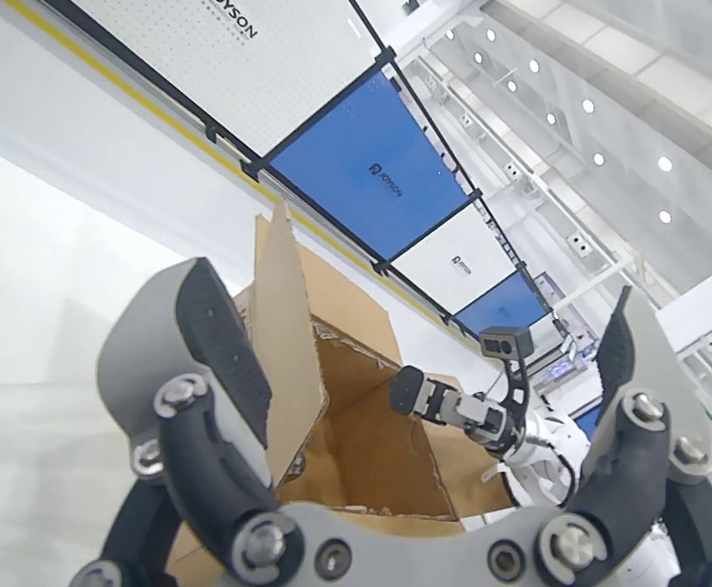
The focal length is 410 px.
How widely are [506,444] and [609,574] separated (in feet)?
1.540

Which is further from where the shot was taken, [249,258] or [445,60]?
[445,60]

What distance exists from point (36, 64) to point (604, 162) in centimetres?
700.2

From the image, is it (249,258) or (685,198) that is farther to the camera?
(685,198)

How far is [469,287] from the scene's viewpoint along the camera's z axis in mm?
4247

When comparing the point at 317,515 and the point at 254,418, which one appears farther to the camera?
the point at 254,418

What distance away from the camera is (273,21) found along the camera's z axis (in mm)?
2097

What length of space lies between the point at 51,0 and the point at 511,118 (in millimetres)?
6984

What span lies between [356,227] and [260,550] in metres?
3.312

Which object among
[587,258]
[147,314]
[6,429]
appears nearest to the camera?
[147,314]

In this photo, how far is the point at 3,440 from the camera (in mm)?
354

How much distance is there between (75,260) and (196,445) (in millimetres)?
522

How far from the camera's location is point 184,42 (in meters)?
2.079

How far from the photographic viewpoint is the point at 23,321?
0.420 meters

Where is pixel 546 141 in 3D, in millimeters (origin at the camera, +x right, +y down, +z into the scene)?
(3402, -2747, 6842)

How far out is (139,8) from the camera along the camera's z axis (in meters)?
1.927

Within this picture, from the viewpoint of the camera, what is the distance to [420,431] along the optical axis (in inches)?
22.40

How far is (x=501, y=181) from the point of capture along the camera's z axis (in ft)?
22.009

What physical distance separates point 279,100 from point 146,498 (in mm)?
2644

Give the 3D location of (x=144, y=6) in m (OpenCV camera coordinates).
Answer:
(-0.990, -1.332, 1.926)

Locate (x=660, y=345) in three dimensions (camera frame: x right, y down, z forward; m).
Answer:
(0.072, 0.013, 0.089)

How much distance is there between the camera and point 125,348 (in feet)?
0.283

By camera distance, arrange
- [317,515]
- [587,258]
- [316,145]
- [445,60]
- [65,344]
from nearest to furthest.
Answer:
[317,515] → [65,344] → [316,145] → [587,258] → [445,60]
